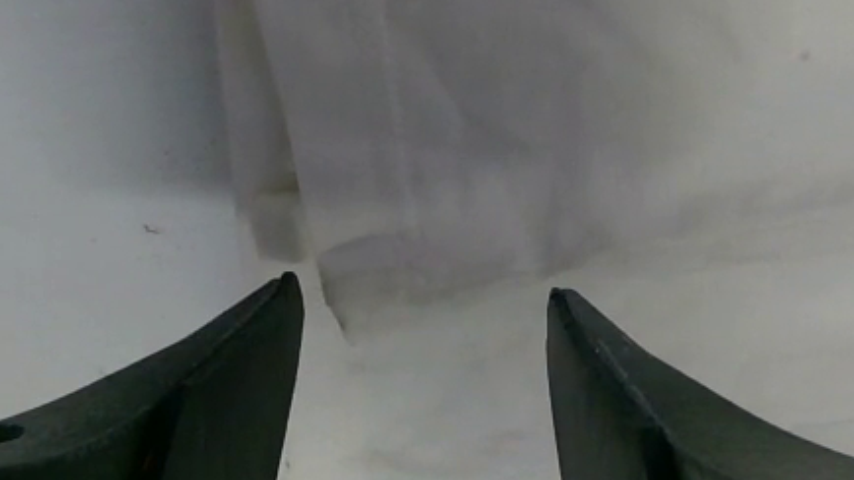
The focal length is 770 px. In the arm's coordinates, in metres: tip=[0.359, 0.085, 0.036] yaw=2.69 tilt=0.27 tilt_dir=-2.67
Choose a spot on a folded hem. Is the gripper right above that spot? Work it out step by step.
Folded hem: pixel (418, 254)
Where the gripper would land: (409, 221)
Gap right in the image ~ 0.002 m
Gap up in the image ~ -0.010 m
Image right, in the arm's axes = (cos(yaw), sin(yaw)) = (cos(2.69), sin(2.69)) = (-0.900, 0.436)
Image up, in the arm's axes = (-sin(yaw), cos(yaw)) = (-0.436, -0.900)
Move = gap right * image right + gap up * image up = 0.002 * (-0.900, 0.436) + (-0.010) * (-0.436, -0.900) = (0.003, 0.010) m
Target = tip + move = (0.359, 0.085) + (0.003, 0.010) = (0.362, 0.095) m
Distance to move = sqrt(0.003**2 + 0.010**2) = 0.010 m
Lined up (within 0.02 m)? 0.010 < 0.02, so yes
